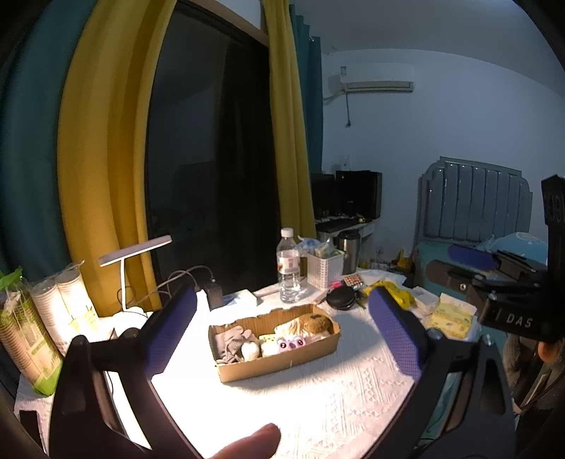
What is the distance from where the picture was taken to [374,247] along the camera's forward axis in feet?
7.22

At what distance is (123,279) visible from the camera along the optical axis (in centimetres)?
39.0

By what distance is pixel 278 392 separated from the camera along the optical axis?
0.32 meters

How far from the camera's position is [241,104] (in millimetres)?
1056

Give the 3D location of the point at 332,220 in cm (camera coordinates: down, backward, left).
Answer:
(-6.7, -180.6, -44.2)

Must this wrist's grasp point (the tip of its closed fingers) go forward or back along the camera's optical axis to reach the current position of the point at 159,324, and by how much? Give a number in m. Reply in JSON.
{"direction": "back", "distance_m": 0.054}

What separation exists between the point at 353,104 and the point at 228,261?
208.4cm

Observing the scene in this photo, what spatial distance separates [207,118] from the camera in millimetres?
911

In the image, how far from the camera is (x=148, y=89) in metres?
0.46

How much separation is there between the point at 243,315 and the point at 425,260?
156.8cm

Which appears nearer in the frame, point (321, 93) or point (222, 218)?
point (222, 218)

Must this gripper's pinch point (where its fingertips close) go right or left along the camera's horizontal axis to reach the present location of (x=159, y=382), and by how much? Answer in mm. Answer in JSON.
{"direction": "left", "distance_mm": 242}

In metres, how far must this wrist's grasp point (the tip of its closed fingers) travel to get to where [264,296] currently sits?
0.57

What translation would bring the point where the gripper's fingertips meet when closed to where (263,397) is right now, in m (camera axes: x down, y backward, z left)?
(0.273, -0.172, 0.030)

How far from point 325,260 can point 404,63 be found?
232.6 cm

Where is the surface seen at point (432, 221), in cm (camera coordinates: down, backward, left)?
(-6.2, -181.2, -154.7)

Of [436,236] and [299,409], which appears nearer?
[299,409]

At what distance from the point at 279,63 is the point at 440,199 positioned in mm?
1888

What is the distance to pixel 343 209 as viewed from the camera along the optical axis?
2.03 m

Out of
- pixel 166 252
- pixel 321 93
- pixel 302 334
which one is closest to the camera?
pixel 302 334

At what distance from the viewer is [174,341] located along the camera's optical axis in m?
0.08

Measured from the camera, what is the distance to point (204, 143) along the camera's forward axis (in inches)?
36.55

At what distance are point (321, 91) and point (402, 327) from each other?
2022 mm

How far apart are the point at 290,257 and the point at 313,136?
1421 millimetres

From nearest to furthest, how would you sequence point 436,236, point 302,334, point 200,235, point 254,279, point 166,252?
point 302,334
point 166,252
point 200,235
point 254,279
point 436,236

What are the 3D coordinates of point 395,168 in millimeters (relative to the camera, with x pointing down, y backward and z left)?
(-618, -1954, -1187)

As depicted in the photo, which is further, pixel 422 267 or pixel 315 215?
pixel 315 215
